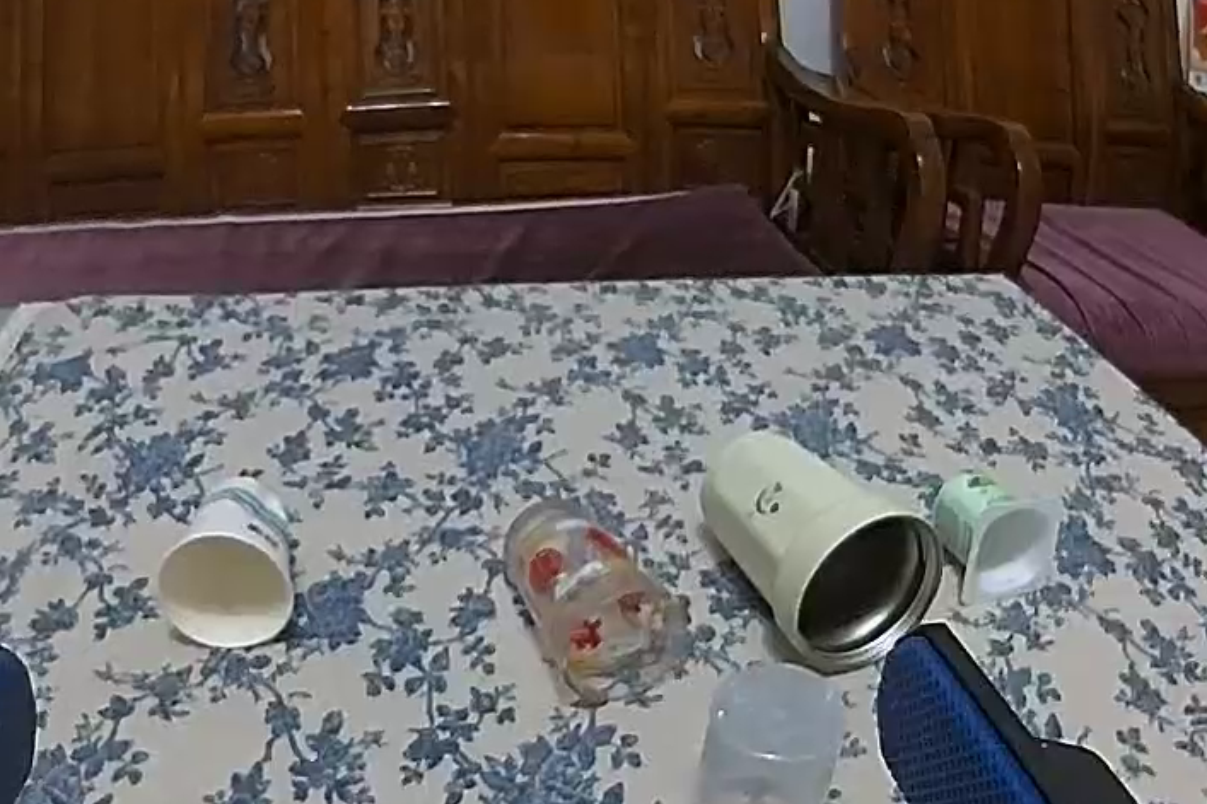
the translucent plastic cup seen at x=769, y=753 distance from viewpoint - 0.356 m.
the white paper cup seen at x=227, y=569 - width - 0.068 m.
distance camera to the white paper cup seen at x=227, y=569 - 0.520 m.
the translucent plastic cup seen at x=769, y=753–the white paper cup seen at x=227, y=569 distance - 0.287 m.
